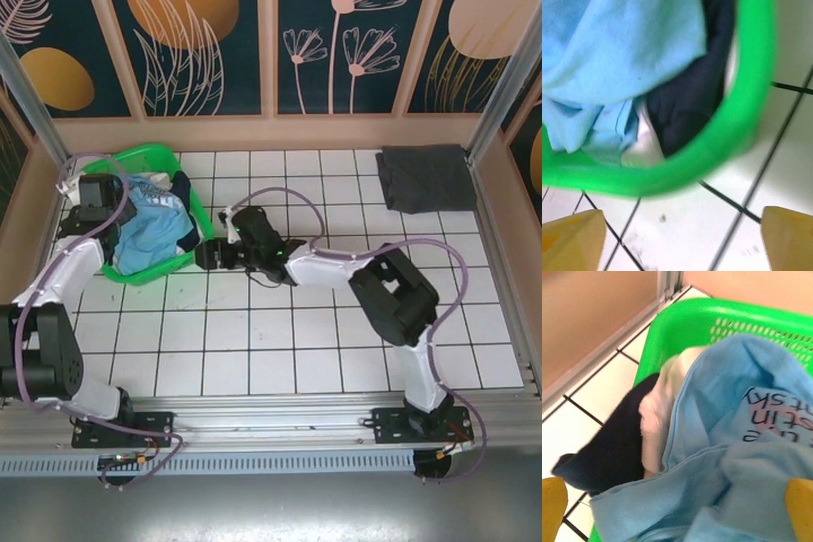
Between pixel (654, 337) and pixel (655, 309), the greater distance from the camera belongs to pixel (655, 309).
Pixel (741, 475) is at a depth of 10.2 cm.
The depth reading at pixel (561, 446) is 25.3 cm.
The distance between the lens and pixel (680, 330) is 25.0 cm.
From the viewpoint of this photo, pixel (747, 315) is 24.2 cm away.
